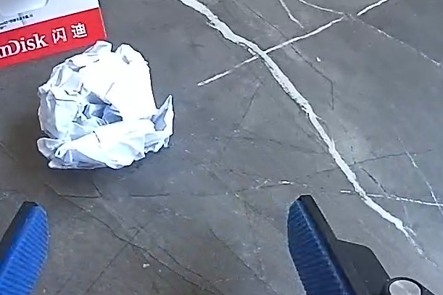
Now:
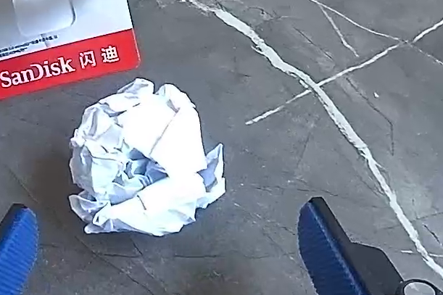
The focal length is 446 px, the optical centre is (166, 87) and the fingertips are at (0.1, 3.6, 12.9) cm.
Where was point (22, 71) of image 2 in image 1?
[1, 47]
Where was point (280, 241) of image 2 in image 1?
[227, 181]
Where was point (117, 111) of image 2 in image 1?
[79, 66]
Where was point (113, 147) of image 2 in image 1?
[73, 90]
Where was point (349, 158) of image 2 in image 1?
[291, 112]
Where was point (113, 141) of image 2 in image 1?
[73, 85]
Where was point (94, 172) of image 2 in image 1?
[57, 113]
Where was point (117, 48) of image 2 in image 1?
[86, 25]
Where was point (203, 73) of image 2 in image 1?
[163, 46]
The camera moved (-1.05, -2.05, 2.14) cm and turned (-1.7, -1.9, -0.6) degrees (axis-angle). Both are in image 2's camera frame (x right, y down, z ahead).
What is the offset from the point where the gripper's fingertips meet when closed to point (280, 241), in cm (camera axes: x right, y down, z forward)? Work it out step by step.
In image 1: (227, 181)
Lens distortion: too large to triangulate
Depth by eye ≈ 13.6 cm
Right of the camera ≈ 3.7 cm
Down from the camera ≈ 5.0 cm
Offset = (right, down, depth) - fingertips = (3.7, 5.0, 13.6) - (0.1, 3.6, 12.9) = (3.6, 1.4, 0.7) cm
Between the fingers? maybe
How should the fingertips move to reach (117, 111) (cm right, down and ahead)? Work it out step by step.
In image 1: (79, 66)
Lens distortion: small
Corrected for the turn = (79, 66) rotated by (1.7, 1.9, 0.6) degrees = (94, 52)
Parallax in y = 52 - 111 = -59 px
Pixels from centre = 52 - 87 = -35 px
Depth = (focal length × move down - pixels from centre × move ahead) / parallax = (446 × (-2.05) - (-35) × 2.14) / (-59) = (-914.3 - (-74.9)) / (-59) = -839.4 / (-59) = 14.2 cm
Right of the camera = (x - centre x) × depth / focal length = (117 - 166) × 14.2 / 446 = -1.6 cm
Down from the camera = (y - centre y) × depth / focal length = (111 - 87) × 14.2 / 446 = 0.8 cm
Offset = (right, down, depth) - fingertips = (-1.6, 0.8, 14.2) - (0.1, 3.6, 12.9) = (-1.7, -2.8, 1.3) cm
Between the fingers? no
